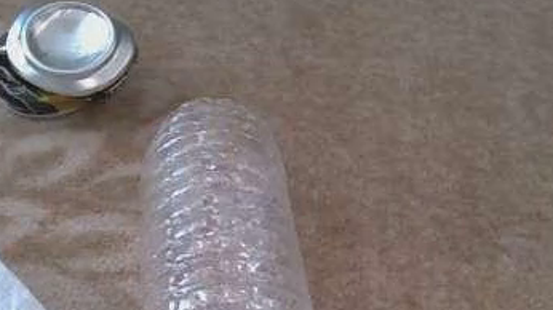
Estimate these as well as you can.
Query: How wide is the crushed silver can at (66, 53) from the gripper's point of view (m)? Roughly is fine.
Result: 0.07 m
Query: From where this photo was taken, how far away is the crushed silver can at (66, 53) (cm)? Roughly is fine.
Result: 33 cm
